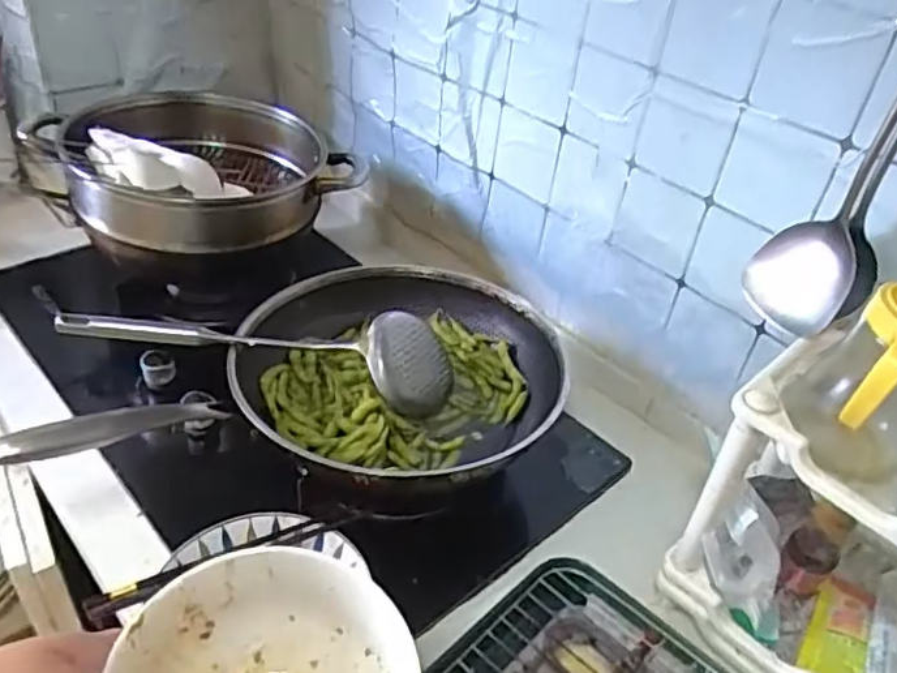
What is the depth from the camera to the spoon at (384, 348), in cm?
76.6
